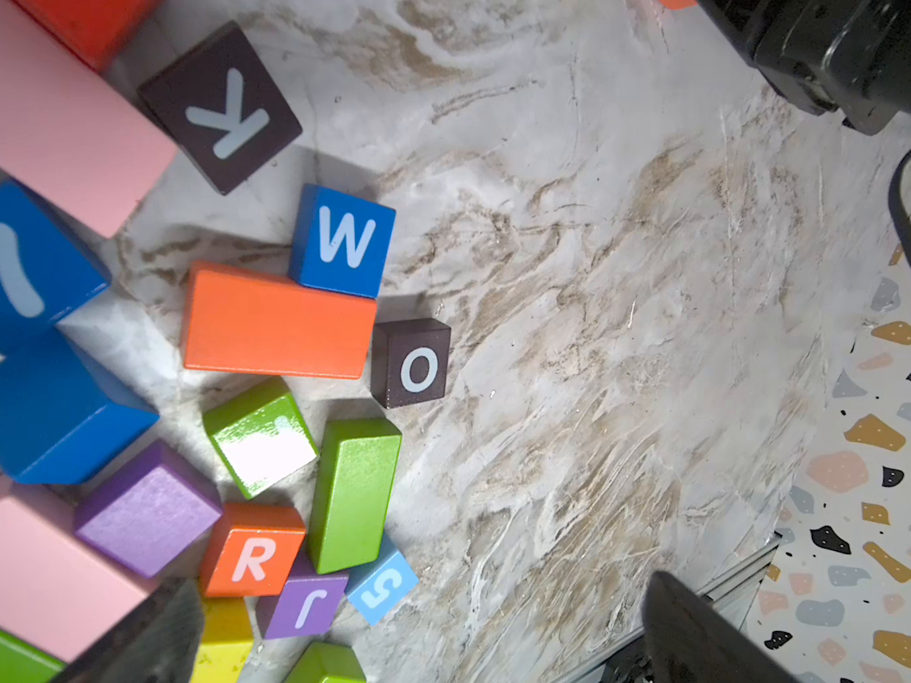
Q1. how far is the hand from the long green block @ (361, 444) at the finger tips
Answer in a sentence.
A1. The fingertips are 8.6 centimetres from the long green block @ (361, 444).

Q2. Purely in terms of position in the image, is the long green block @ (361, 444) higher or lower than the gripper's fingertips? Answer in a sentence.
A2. The long green block @ (361, 444) is higher in the image.

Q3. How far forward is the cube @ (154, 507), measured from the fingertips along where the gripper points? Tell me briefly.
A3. Looks like 4.2 centimetres.

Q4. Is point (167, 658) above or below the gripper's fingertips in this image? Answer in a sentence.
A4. Point (167, 658) appears below the gripper's fingertips in the image.

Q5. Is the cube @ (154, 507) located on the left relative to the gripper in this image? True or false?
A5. True

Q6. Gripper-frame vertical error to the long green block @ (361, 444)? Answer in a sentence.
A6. For the arm to point straight at the long green block @ (361, 444), its up/down shift in the gripper frame is 2.4 centimetres down.

